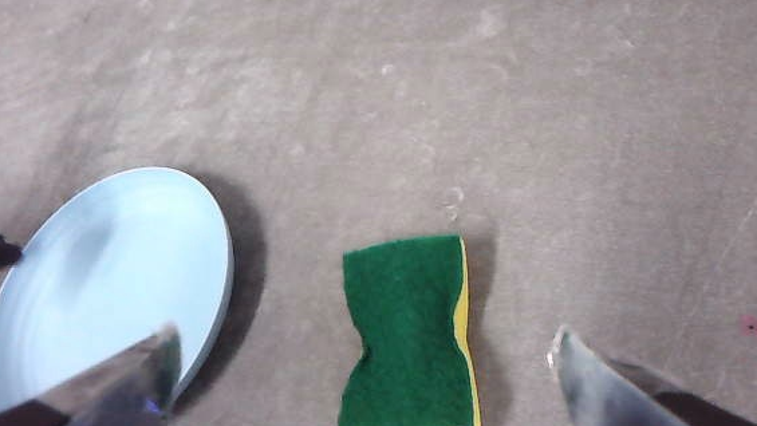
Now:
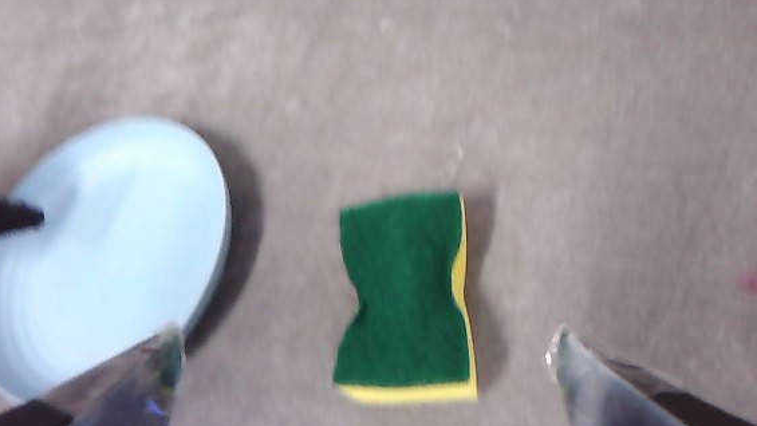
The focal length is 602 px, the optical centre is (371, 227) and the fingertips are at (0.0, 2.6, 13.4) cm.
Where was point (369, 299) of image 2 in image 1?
[372, 344]
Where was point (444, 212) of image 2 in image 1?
[445, 254]
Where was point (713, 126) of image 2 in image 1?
[707, 167]
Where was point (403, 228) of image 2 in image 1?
[405, 271]
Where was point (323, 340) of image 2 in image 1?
[328, 387]
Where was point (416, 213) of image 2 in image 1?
[417, 256]
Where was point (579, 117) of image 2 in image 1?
[576, 158]
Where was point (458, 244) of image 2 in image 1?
[460, 287]
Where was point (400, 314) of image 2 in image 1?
[403, 359]
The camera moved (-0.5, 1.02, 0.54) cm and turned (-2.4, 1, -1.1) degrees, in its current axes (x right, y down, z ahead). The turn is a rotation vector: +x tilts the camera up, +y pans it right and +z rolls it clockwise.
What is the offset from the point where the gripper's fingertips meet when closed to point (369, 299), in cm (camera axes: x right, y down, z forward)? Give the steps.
Match in image 1: (372, 344)
Lens distortion: small
Without the rotation = (372, 344) rotated by (2.4, -1, 1.1) degrees = (360, 318)
Disparity in y = 318 - 299 = 19 px
Pixels from centre = 318 - 227 = 91 px
Depth = (focal length * move down - pixels from centre * move ahead) / disparity = (602 * 1.02 - 91 * 0.54) / 19 = (614.04 - 49.14) / 19 = 564.9 / 19 = 29.7 cm
Right of the camera = (x - centre x) * depth / focal length = (369 - 371) * 29.7 / 602 = -0.1 cm
Down from the camera = (y - centre y) * depth / focal length = (299 - 227) * 29.7 / 602 = 3.6 cm
Offset = (right, down, depth) - fingertips = (-0.1, 3.6, 29.7) - (0.0, 2.6, 13.4) = (-0.1, 1.0, 16.3) cm
Between the fingers? no
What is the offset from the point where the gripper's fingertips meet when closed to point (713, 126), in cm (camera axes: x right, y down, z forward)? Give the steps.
Match in image 1: (707, 167)
Lens distortion: small
Without the rotation = (707, 167) rotated by (2.4, -1, 1.1) degrees = (696, 148)
Disparity in y = 148 - 126 = 22 px
Pixels from centre = 148 - 227 = -79 px
Depth = (focal length * move down - pixels from centre * move ahead) / disparity = (602 * 1.02 - (-79) * 0.54) / 22 = (614.04 - (-42.66)) / 22 = 656.7 / 22 = 29.9 cm
Right of the camera ≈ 16.8 cm
Down from the camera ≈ -5.0 cm
Offset = (right, down, depth) - fingertips = (16.8, -5.0, 29.9) - (0.0, 2.6, 13.4) = (16.8, -7.6, 16.5) cm
Between the fingers? no
